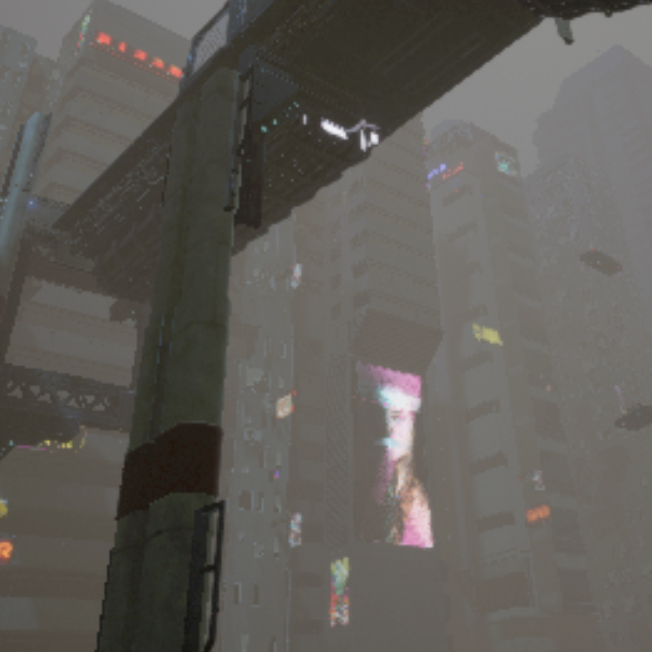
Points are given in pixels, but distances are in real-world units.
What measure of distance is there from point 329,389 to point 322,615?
16.9 meters

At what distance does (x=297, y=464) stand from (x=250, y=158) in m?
52.6

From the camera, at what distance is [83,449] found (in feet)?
177

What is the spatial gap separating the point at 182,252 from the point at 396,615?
5453cm

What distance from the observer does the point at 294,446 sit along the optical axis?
69.9 meters

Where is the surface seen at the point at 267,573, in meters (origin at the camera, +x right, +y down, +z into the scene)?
(-3.42, 16.31, 62.34)

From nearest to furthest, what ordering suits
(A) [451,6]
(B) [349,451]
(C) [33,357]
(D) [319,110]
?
1. (A) [451,6]
2. (D) [319,110]
3. (C) [33,357]
4. (B) [349,451]

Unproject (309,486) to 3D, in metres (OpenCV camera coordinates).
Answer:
(-0.67, 11.92, 69.26)

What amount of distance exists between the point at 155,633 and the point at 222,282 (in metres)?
5.72

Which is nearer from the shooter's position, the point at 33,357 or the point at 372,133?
the point at 372,133

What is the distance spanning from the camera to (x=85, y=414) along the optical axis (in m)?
31.5

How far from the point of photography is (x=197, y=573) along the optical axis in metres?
13.4

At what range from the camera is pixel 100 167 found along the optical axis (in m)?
61.2

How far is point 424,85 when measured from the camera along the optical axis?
20.9 m

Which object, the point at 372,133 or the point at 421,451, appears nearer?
the point at 372,133

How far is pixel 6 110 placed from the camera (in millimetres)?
59467

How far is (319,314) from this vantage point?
75.2m

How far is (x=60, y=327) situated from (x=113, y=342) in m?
3.56

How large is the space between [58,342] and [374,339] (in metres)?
27.4

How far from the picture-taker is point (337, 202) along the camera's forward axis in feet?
259

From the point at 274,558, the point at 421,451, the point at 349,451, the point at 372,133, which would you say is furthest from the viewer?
the point at 421,451

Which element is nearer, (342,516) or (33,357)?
(33,357)

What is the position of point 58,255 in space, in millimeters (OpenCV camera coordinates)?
(-8956, -2773, 28996)
